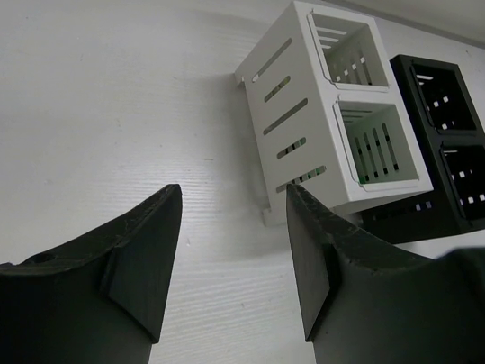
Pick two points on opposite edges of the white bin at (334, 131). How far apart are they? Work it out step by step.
Real size ≈ 15.1 cm
Edge pixels: (253, 122), (398, 92)
Apparent size = √((398 - 253)² + (122 - 92)²) = 148 px
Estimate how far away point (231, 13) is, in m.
0.459
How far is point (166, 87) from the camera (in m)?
0.379
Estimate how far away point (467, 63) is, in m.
0.698
